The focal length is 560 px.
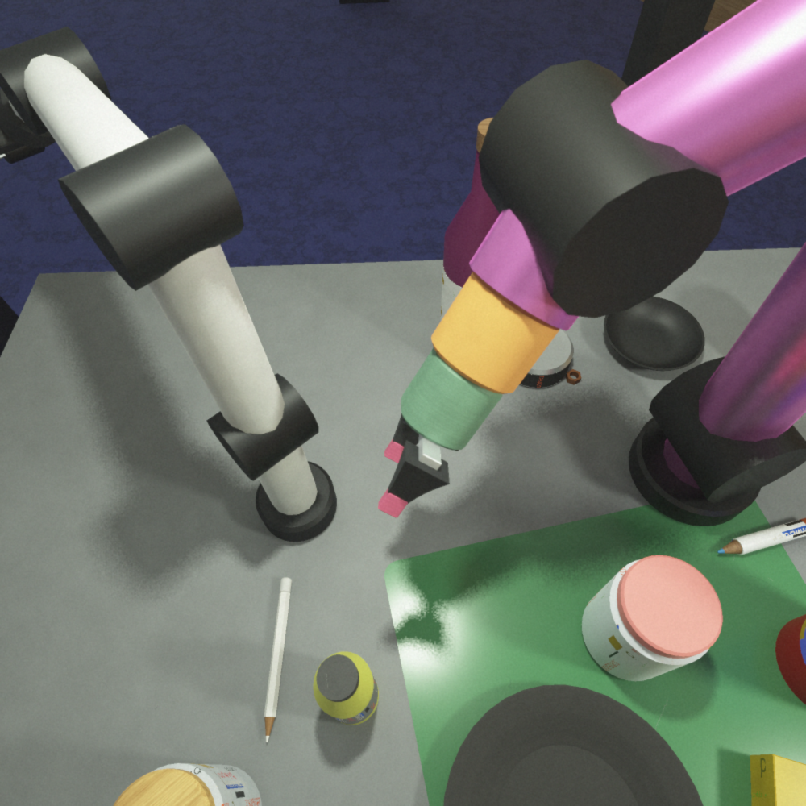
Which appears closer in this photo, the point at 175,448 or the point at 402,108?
the point at 175,448

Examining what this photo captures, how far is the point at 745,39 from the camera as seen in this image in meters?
0.246

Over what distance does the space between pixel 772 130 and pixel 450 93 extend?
2.565 m

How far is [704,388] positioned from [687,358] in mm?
185

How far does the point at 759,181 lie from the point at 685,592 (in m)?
2.232

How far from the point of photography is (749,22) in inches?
9.76

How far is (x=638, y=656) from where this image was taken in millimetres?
438

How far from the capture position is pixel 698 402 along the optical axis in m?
0.519

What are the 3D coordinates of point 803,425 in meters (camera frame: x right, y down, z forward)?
(0.463, 0.026, 0.649)

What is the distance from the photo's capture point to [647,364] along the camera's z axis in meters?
0.694

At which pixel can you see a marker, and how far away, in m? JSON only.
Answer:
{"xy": [766, 538], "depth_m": 0.561}

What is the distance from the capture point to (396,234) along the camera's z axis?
6.535 feet

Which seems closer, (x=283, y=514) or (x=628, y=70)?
(x=283, y=514)

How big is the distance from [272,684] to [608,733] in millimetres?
294

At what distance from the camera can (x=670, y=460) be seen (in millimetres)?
579

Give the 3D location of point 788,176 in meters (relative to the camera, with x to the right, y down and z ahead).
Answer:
(1.450, -0.850, 2.117)

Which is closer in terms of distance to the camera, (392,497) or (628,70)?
(392,497)

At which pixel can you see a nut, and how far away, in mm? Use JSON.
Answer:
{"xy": [575, 374], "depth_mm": 691}

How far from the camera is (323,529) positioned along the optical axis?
0.586 metres
